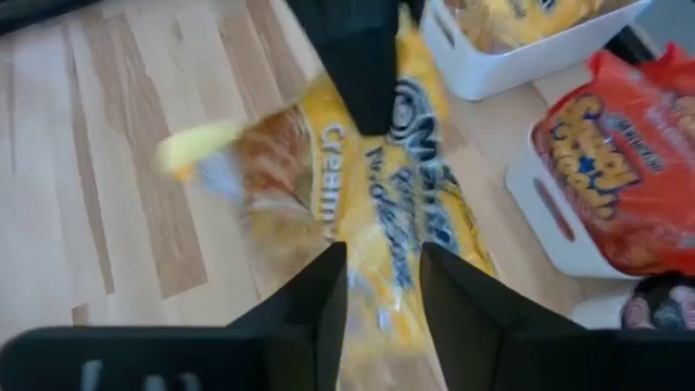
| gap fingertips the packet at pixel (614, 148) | 8.3 inches |
